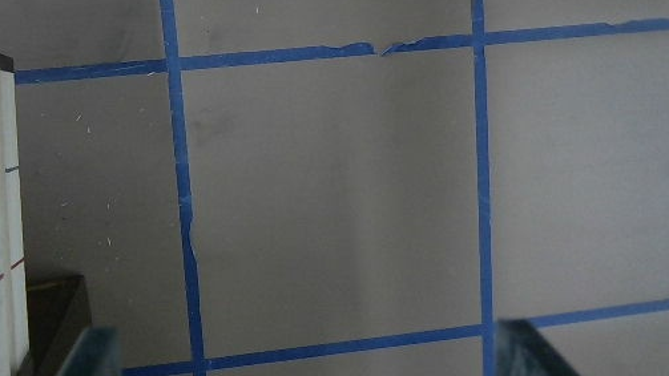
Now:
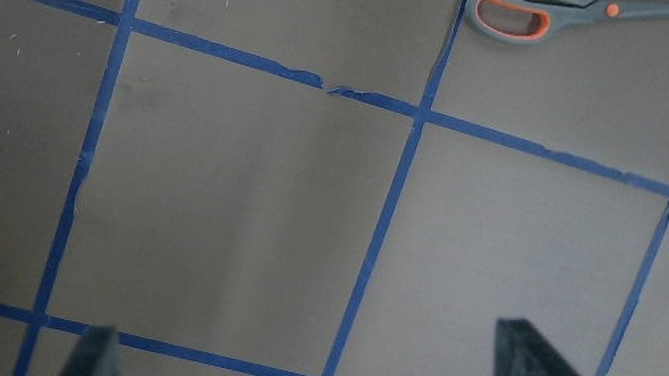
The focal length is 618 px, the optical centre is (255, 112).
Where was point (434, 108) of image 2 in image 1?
[487, 29]
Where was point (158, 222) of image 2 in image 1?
[274, 235]
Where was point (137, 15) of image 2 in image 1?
[180, 54]
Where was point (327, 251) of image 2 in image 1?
[440, 203]
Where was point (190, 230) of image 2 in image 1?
[306, 231]
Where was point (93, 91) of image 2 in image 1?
[168, 138]
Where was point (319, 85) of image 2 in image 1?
[371, 51]
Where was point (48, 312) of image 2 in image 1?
[207, 356]
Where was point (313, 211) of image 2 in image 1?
[412, 171]
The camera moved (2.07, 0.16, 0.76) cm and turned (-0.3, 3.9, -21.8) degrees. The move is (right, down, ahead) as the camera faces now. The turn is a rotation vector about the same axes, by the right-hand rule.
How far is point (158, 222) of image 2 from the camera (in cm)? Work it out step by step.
Same point in image 1: (274, 235)
Lens distortion: small
With the camera's turn undone = (274, 235) rotated by (0.3, -3.9, 21.8) degrees = (186, 222)
Disparity in x = 186 - 158 = 28 px
Pixels from centre = 186 - 255 = -69 px
Depth = (focal length × move right - pixels from centre × move ahead) / disparity = (618 × 2.07 - (-69) × 0.76) / 28 = (1279.26 - (-52.44)) / 28 = 1331.7 / 28 = 47.6 cm
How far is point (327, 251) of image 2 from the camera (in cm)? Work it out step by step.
Same point in image 1: (440, 203)
Lens distortion: small
With the camera's turn undone = (440, 203) rotated by (0.3, -3.9, 21.8) degrees = (351, 252)
Disparity in x = 351 - 327 = 24 px
Pixels from centre = 351 - 255 = 96 px
Depth = (focal length × move right - pixels from centre × move ahead) / disparity = (618 × 2.07 - 96 × 0.76) / 24 = (1279.26 - 72.96) / 24 = 1206.3 / 24 = 50.3 cm
